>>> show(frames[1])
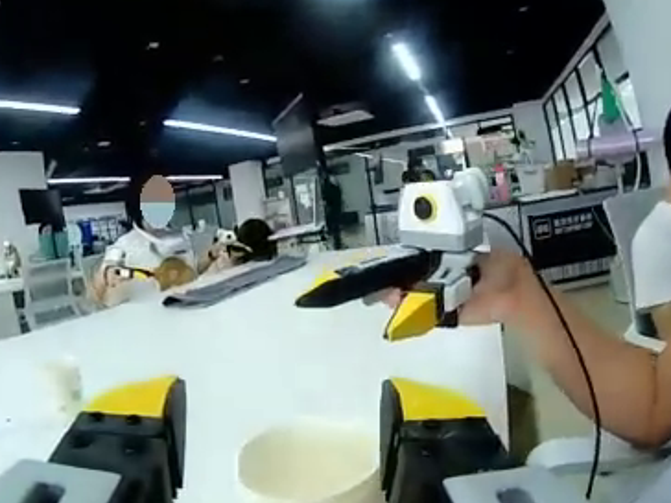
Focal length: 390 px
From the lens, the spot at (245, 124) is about 550.7 cm away.
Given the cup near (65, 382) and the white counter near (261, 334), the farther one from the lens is the white counter.
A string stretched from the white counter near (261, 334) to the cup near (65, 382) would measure 41.3 cm.
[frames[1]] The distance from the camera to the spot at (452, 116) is 581.5 cm.
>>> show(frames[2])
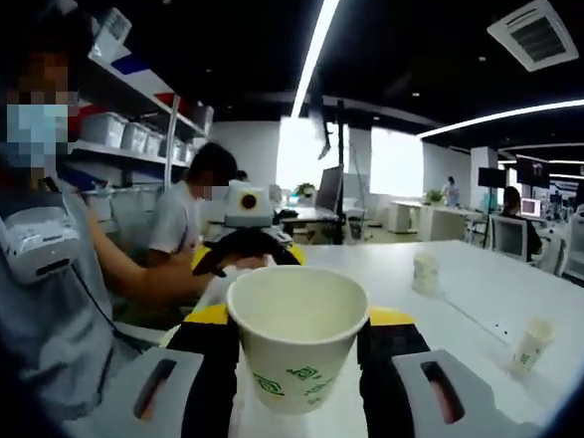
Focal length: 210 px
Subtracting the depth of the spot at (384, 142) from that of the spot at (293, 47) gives -282.0 cm.
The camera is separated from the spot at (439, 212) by 317.0 cm.
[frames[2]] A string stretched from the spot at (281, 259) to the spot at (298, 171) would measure 490.2 cm.
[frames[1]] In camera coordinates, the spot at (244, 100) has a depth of 489.8 cm.
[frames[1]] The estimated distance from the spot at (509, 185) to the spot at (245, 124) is 400.5 cm.
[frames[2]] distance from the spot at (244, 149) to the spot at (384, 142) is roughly 369.6 cm
